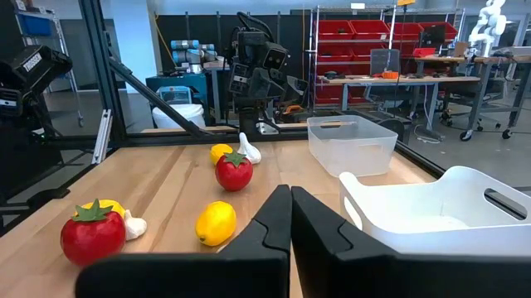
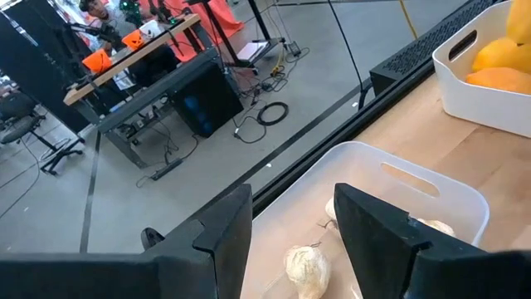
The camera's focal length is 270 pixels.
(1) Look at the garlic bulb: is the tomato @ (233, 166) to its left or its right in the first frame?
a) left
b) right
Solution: b
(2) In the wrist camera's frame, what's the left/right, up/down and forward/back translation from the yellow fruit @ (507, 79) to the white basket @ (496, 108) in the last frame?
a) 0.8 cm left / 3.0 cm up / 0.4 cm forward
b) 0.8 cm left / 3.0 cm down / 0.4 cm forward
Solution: b
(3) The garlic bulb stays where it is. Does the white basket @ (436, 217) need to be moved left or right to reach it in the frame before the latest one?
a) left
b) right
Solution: a
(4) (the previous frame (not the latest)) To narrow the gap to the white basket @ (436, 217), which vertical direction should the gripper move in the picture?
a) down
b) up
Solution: a
